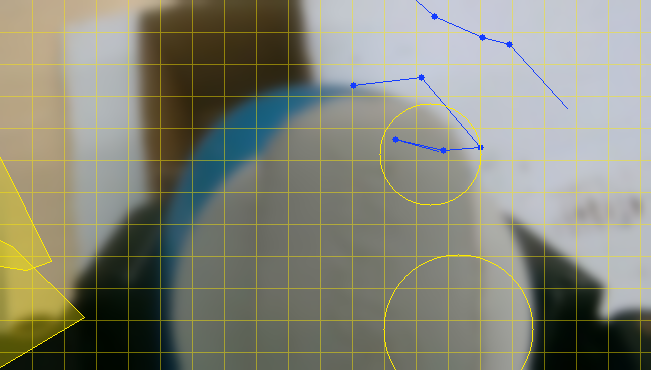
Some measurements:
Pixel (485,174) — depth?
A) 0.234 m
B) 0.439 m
B
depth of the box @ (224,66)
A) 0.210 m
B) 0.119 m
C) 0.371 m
C
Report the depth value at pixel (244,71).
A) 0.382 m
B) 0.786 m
A
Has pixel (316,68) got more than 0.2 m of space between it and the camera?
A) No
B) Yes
B
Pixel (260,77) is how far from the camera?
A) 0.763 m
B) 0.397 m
B
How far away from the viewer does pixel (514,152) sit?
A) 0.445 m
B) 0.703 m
A
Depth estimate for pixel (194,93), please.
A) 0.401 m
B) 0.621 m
A
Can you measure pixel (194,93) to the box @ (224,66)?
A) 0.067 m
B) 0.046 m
B
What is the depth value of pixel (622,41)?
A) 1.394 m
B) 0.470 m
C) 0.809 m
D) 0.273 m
B
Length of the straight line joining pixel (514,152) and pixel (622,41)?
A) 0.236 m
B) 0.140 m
B
